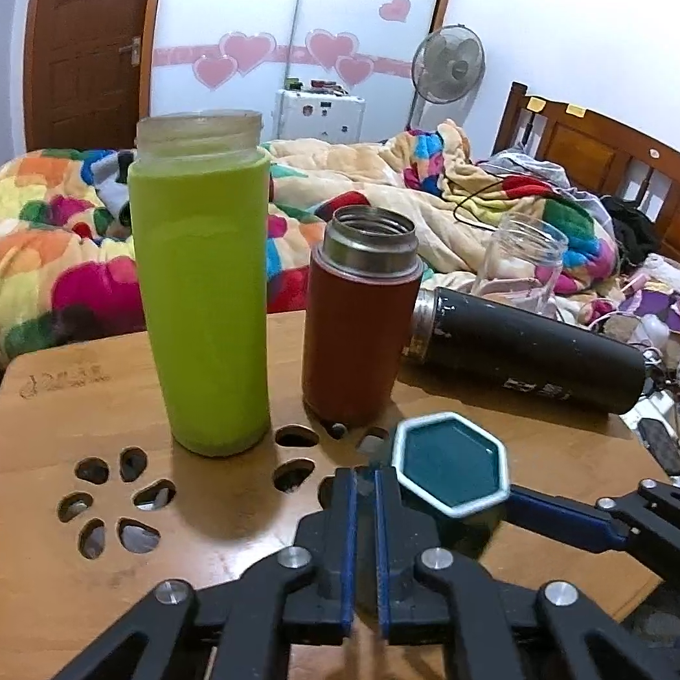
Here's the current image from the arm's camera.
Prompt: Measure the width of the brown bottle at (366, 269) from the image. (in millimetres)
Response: approx. 55 millimetres

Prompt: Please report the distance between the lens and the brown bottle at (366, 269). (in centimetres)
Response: approx. 18.1 centimetres

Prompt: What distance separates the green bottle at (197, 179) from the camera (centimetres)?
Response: approx. 11.7 centimetres

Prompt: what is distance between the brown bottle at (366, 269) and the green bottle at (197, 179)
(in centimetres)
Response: approx. 8.9 centimetres

